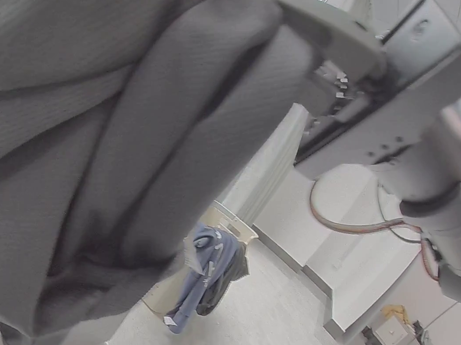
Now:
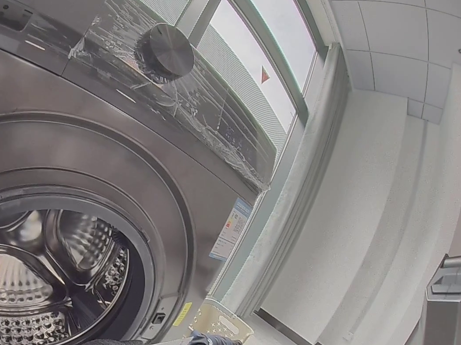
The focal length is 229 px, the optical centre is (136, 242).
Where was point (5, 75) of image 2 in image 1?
out of view
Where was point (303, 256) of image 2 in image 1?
[302, 175]
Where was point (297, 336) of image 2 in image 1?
[287, 256]
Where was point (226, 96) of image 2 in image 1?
out of view
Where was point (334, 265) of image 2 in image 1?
[333, 189]
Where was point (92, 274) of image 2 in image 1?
hidden
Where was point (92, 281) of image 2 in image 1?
hidden
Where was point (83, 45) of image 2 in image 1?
out of view
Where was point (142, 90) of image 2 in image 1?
out of view
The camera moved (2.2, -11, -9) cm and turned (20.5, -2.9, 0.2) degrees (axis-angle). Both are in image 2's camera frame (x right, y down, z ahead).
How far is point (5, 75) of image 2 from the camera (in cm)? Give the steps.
In image 1: out of view, so can't triangulate
Estimated depth: about 14.4 cm
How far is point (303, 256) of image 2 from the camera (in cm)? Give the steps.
In image 1: (302, 175)
Lens distortion: too large to triangulate
Estimated depth: about 195.0 cm
